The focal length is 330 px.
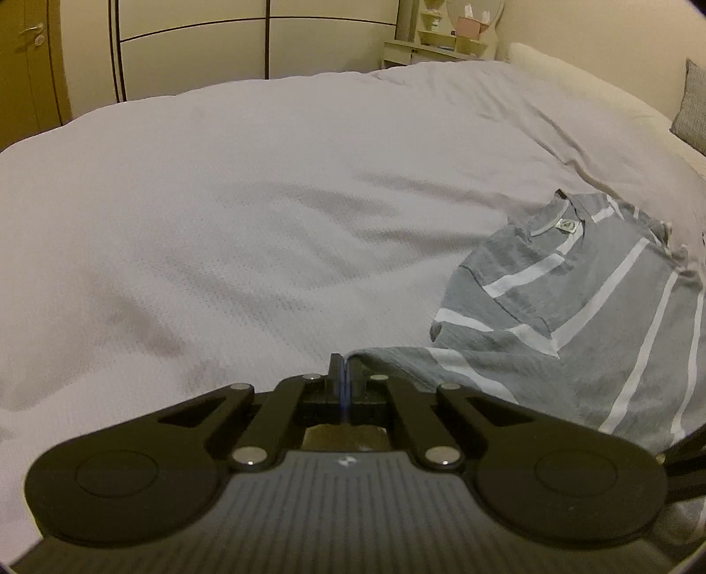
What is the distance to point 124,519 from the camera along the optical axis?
37 mm

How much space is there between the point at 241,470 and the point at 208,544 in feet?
0.068

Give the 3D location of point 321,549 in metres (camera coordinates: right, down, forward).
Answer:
(-0.005, 0.041, 0.040)

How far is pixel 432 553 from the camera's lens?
3.8cm

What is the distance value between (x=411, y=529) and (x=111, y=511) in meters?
0.055

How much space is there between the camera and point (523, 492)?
0.152ft

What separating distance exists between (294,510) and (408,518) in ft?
0.066

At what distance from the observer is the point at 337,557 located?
0.039m

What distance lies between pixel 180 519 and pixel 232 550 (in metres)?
0.012

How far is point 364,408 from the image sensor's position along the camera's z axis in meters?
0.094

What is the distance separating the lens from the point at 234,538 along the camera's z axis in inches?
1.59

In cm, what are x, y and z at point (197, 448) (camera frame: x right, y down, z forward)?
(-3.3, 3.4, 5.9)

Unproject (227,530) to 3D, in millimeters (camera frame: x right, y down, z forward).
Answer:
(-21, 41, 42)

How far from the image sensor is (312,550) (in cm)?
4.0

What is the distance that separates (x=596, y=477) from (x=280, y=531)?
0.206 ft

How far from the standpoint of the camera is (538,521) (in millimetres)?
40

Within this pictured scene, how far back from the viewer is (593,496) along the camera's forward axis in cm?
4.1
